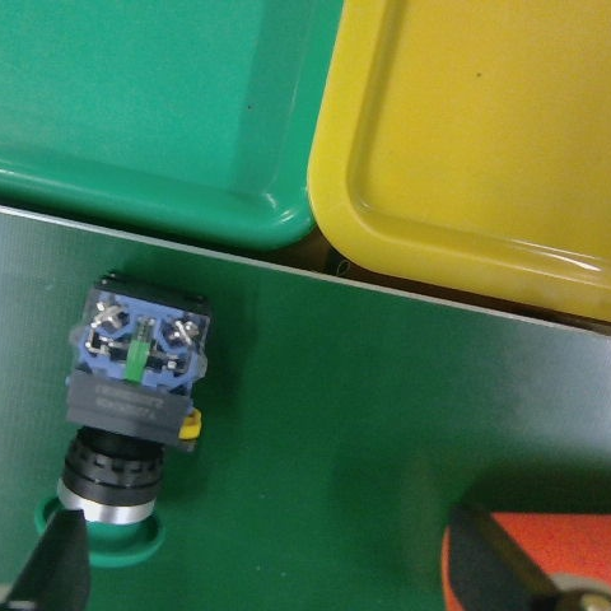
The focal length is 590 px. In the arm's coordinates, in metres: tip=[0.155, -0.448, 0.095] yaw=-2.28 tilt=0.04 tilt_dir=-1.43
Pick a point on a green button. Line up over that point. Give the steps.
Green button: at (135, 376)
Spot straight below the gripper: (254, 475)
Gap right in the picture ≈ -0.035 m
Gap up in the picture ≈ 0.039 m
Picture right, in the arm's axes = (cos(yaw), sin(yaw)) = (cos(-2.28), sin(-2.28)) = (-0.651, -0.759)
Picture up, in the arm's axes = (-sin(yaw), cos(yaw)) = (0.759, -0.651)
Move = gap right × picture right + gap up × picture up = -0.035 × (-0.651, -0.759) + 0.039 × (0.759, -0.651) = (0.052, 0.001) m
Target = tip + move = (0.155, -0.448) + (0.052, 0.001) = (0.207, -0.447) m
Length of the move = √(0.052² + 0.001²) = 0.052 m
Lined up before moving (within 0.02 m)? 0.052 ≥ 0.02, so no
